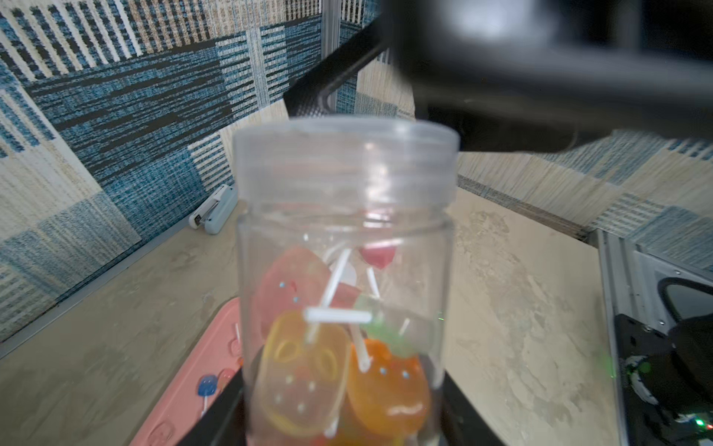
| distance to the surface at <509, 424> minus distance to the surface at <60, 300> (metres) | -0.081 |
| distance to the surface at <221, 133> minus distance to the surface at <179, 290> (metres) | 0.123 |
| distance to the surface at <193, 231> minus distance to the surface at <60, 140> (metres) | 0.145 |
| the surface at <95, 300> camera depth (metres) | 0.372 |
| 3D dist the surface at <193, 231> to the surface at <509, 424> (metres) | 0.551 |
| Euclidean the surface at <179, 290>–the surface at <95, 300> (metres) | 0.116 |
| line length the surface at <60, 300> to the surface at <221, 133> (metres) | 0.361 |
